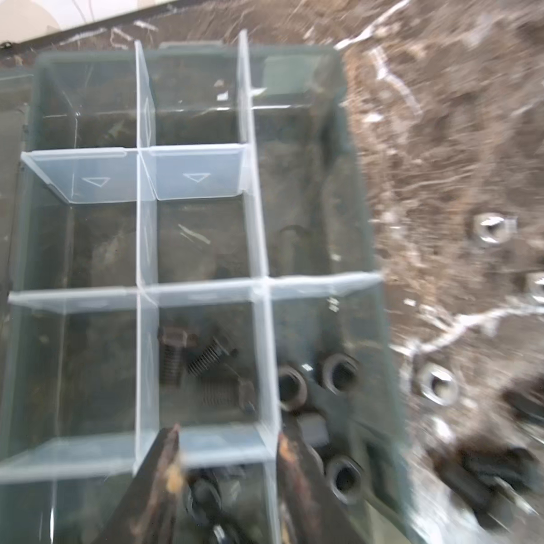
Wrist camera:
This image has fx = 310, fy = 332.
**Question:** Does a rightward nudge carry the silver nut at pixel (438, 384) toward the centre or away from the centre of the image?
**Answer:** away from the centre

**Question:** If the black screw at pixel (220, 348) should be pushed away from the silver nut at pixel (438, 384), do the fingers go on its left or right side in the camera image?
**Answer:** right

